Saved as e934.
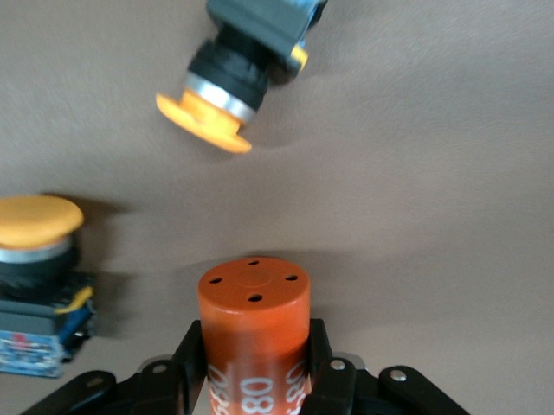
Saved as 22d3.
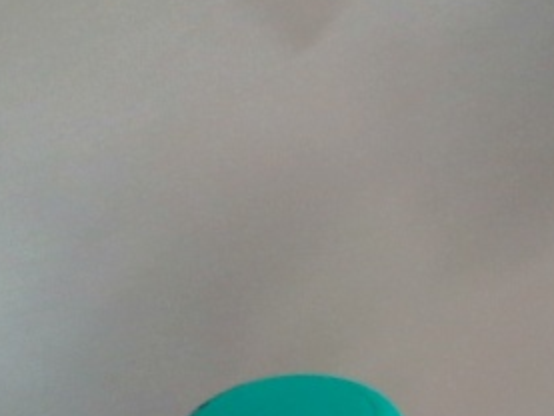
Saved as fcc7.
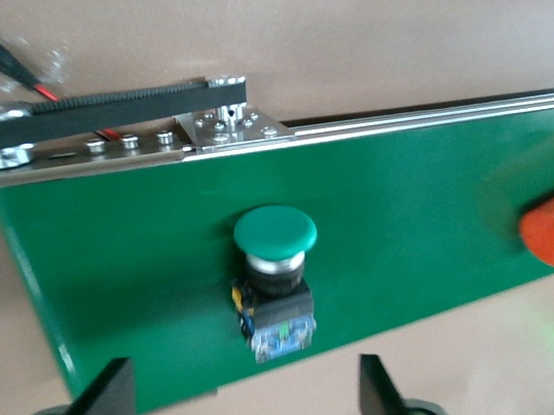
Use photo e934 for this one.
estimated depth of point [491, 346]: 17.6 cm
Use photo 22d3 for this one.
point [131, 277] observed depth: 30.0 cm
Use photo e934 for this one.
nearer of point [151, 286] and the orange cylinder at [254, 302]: the orange cylinder at [254, 302]
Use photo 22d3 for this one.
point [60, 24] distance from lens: 27.7 cm
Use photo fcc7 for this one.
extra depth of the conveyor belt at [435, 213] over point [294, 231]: 5.5 cm
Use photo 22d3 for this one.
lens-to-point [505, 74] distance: 28.1 cm
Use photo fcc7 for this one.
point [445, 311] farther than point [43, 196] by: 13.3 cm
